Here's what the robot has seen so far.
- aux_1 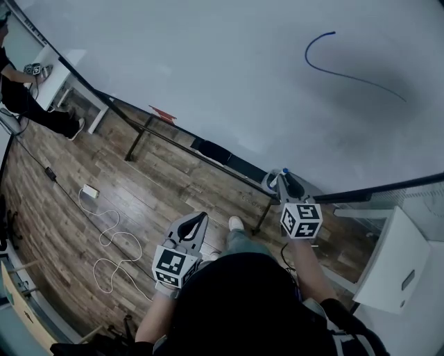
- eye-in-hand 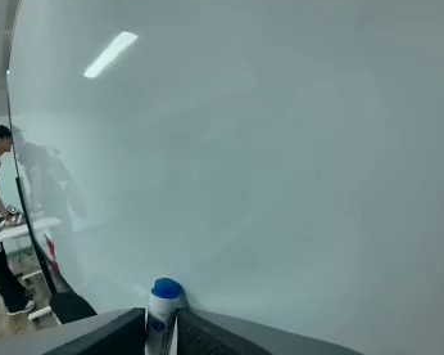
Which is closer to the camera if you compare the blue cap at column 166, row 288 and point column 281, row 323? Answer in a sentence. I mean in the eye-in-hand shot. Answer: That would be point column 281, row 323.
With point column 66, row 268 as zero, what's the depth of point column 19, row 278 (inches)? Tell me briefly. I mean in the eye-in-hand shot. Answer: 39.9 inches farther.
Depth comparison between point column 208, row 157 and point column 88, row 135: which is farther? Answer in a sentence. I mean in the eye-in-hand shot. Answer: Point column 88, row 135 is farther.
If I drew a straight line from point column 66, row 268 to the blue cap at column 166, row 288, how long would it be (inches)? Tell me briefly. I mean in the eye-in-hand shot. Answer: Roughly 12.8 inches in a straight line.
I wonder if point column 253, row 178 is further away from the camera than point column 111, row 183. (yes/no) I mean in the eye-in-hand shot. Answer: no
